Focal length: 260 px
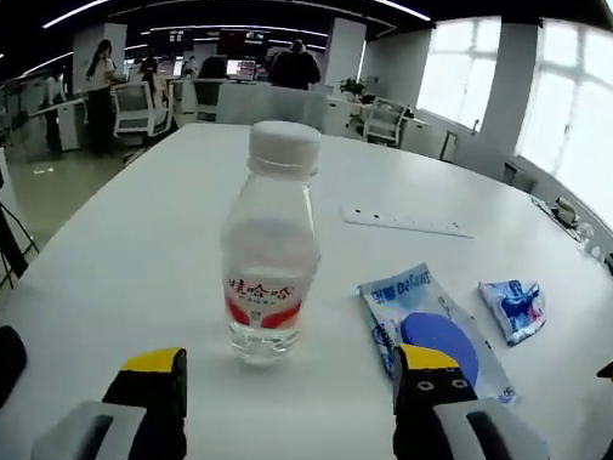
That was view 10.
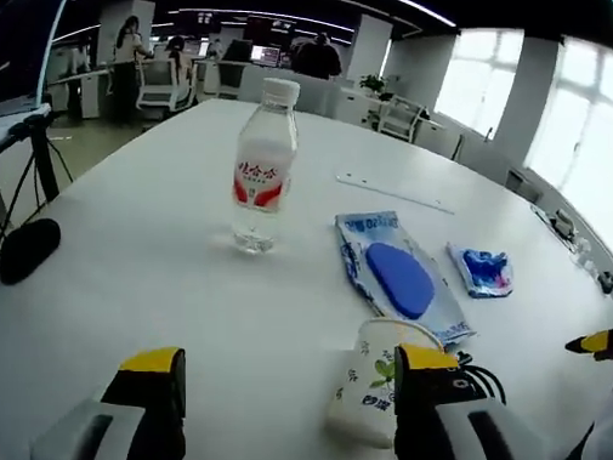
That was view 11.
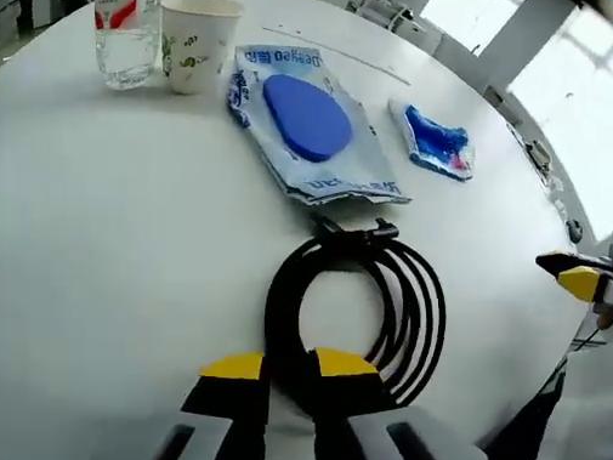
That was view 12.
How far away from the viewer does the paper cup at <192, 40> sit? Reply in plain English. Close to 13.5 centimeters.
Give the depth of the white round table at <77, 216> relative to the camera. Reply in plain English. 10.7 centimeters, roughly.
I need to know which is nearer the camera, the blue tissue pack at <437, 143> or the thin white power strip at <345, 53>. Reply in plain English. The nearer one is the blue tissue pack.
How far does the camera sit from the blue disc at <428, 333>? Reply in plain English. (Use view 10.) Looks like 22.3 centimeters.
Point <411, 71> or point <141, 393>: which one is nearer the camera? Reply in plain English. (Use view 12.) Point <141, 393> is the nearer one.
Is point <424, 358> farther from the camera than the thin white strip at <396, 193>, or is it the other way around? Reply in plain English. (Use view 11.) I think the thin white strip at <396, 193>.
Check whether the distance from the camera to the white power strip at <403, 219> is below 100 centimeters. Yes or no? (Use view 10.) Yes
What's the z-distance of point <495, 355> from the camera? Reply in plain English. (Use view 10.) Its depth is about 20.0 centimeters.
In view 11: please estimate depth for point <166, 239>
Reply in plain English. I'd estimate 25.5 centimeters.
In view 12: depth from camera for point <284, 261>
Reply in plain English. Somewhere near 14.0 centimeters.
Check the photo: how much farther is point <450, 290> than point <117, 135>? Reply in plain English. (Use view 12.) Roughly 5.4 centimeters farther from the camera.
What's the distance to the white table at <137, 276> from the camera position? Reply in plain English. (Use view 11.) Estimated at 20.6 centimeters.
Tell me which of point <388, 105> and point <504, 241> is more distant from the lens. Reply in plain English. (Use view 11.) Point <388, 105>, it's more distant.
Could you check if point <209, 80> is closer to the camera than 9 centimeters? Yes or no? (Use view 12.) No
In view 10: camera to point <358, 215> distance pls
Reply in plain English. 42.4 centimeters, roughly.
